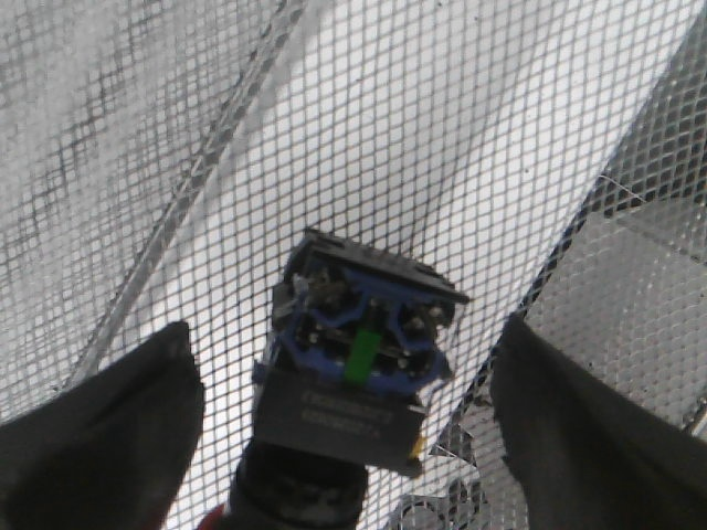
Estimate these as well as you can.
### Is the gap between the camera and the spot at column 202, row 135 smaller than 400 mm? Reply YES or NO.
YES

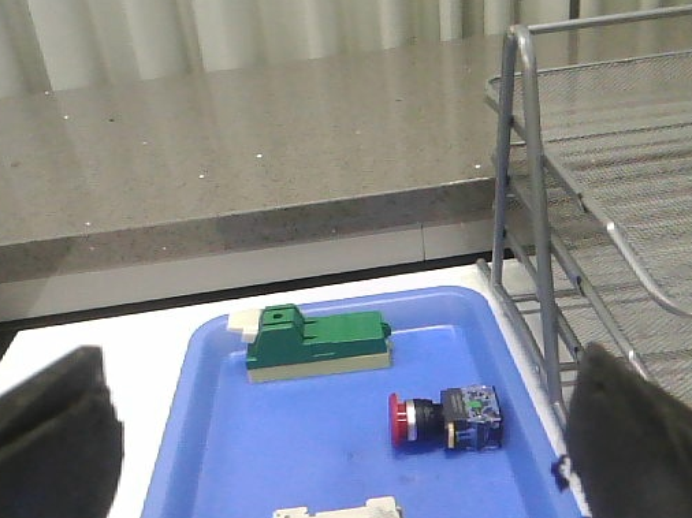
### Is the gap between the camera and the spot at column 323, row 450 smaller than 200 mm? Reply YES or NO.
NO

